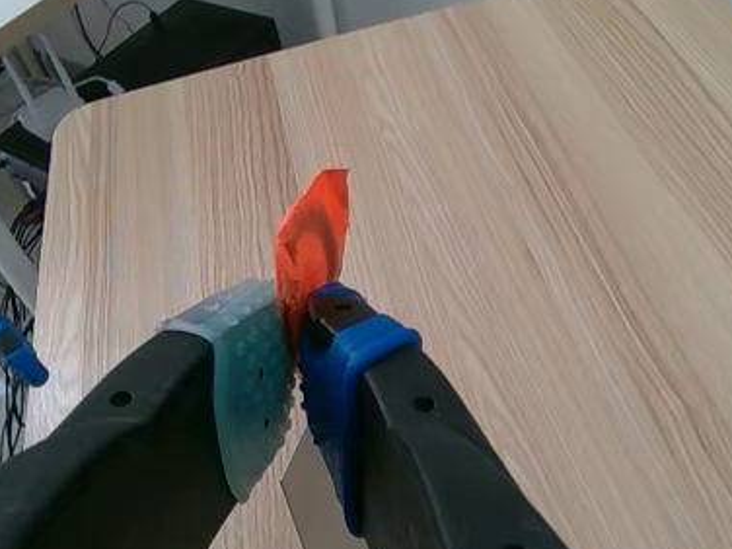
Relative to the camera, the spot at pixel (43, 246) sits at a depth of 58.6 cm.
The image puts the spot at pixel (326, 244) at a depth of 12.7 cm.
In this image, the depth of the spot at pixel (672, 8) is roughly 66.3 cm.
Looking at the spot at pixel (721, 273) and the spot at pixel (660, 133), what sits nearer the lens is the spot at pixel (721, 273).
